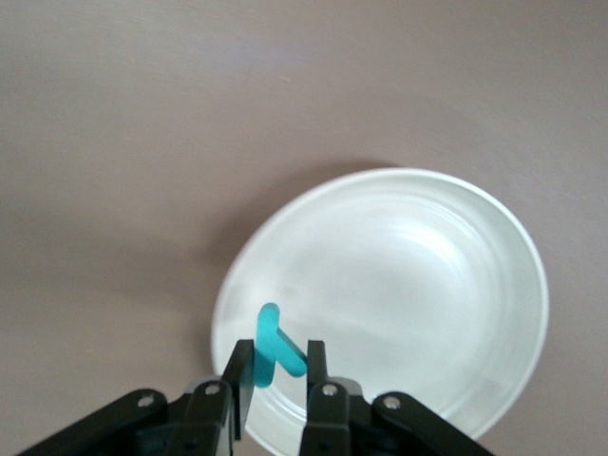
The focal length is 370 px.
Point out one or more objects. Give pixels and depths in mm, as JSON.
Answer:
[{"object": "plate", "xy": [418, 266], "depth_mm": 226}]

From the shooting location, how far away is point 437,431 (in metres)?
0.097

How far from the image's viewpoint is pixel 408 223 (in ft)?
0.712

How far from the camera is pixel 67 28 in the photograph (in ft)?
0.586

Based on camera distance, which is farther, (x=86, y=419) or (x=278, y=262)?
(x=278, y=262)

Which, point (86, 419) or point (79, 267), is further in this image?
point (79, 267)

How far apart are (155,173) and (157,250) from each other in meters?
0.044

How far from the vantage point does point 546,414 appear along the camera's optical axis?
27.2 centimetres

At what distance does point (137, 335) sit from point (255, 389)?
0.258 feet

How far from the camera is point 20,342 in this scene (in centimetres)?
21.4

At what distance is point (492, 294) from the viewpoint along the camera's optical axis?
0.231 metres

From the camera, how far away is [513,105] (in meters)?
0.213

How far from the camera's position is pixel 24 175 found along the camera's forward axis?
192 millimetres

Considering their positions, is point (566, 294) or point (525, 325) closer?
point (525, 325)

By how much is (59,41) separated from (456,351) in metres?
0.288

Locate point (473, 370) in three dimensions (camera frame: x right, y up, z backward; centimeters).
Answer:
(11.1, -9.3, -24.2)

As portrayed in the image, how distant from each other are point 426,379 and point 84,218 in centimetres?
23.4

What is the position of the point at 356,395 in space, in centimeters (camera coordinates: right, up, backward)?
(1.7, -5.6, -12.3)
